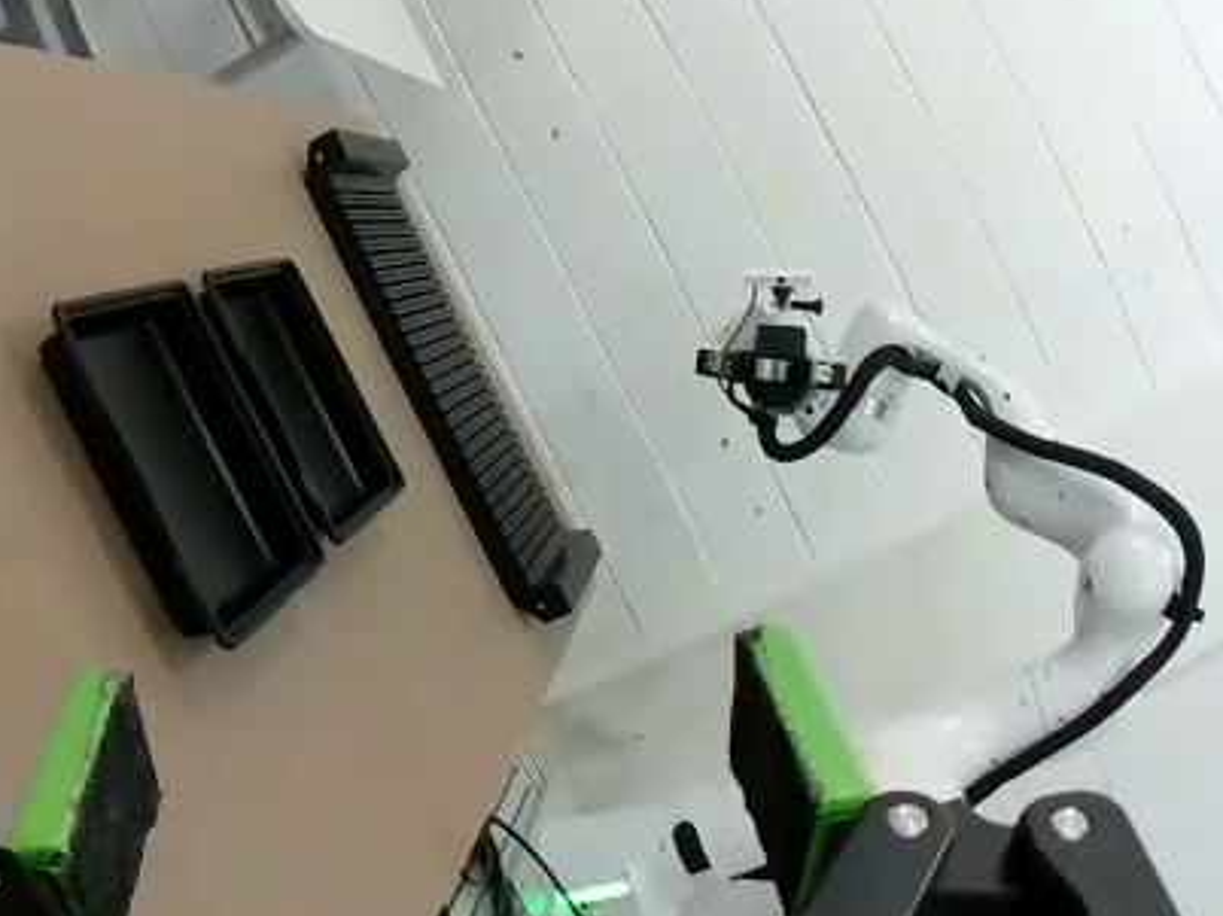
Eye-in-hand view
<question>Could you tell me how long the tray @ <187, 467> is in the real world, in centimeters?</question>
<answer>The maximum extent of the tray @ <187, 467> is roughly 18.9 cm.</answer>
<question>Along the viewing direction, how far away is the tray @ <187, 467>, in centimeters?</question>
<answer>Looking through the camera, the tray @ <187, 467> is about 59.6 cm away.</answer>
